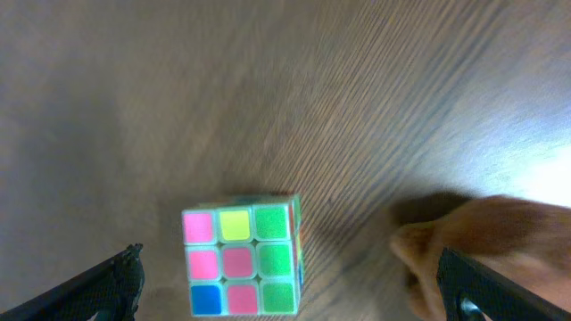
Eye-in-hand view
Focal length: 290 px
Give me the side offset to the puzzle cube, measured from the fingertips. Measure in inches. Left: 0.8 inches
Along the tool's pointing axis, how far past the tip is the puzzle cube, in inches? 1.8 inches
